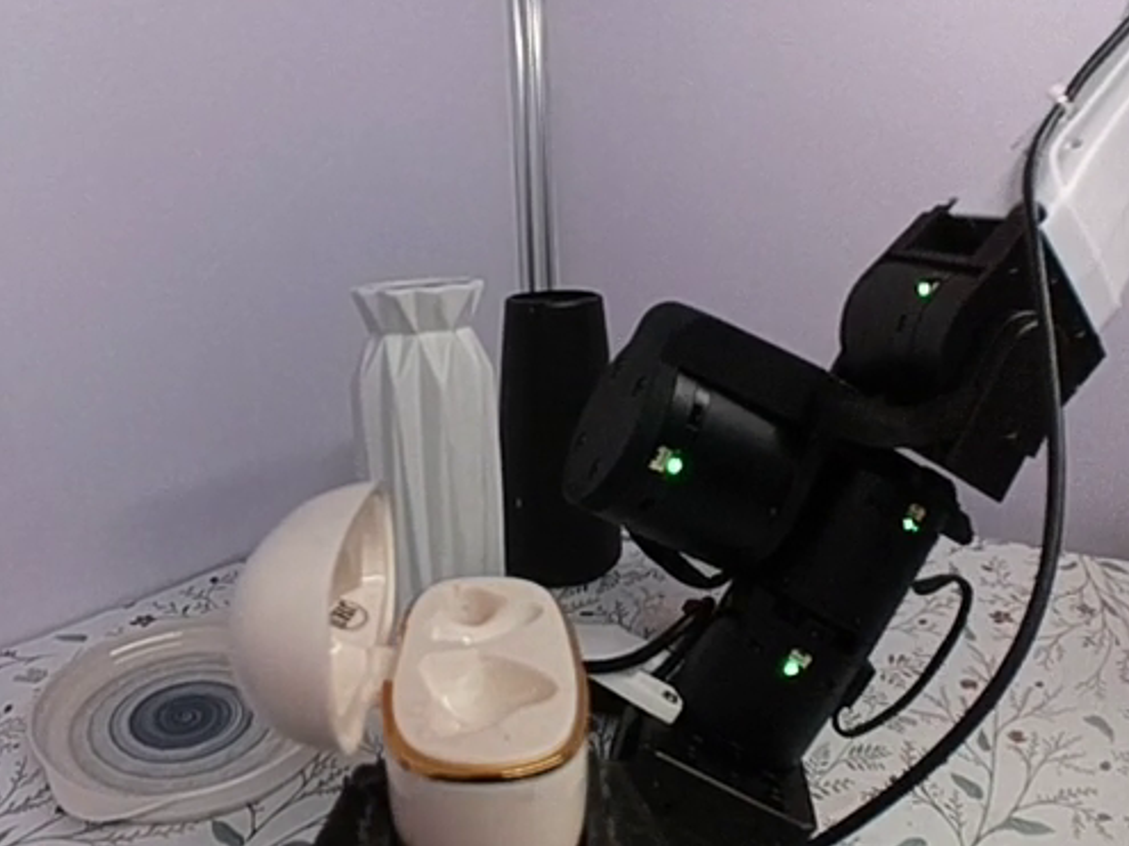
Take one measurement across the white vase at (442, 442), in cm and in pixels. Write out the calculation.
True size ≈ 7.2 cm
Edges: (361, 447), (495, 440)
Size in the image = sqrt((495 - 361)^2 + (447 - 440)^2) = 134 px
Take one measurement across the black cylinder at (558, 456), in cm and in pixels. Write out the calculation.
True size ≈ 21.7 cm
Edges: (551, 293), (564, 584)
Size in the image = sqrt((564 - 551)^2 + (584 - 293)^2) = 291 px
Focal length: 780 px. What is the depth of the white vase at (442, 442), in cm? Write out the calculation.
Distance = focal length * true size / size in the image = 780 * 7.2 / 134 = 41.9 cm
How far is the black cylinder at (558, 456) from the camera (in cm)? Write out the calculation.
Distance = focal length * true size / size in the image = 780 * 21.7 / 291 = 58.2 cm
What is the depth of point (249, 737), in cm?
38.9
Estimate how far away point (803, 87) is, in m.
0.659
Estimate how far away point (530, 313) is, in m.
0.540
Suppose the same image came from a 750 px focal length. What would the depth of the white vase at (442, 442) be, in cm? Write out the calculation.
Distance = focal length * true size / size in the image = 750 * 7.2 / 134 = 40.3 cm
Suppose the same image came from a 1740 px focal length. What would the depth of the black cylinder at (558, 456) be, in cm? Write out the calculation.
Distance = focal length * true size / size in the image = 1740 * 21.7 / 291 = 129.8 cm
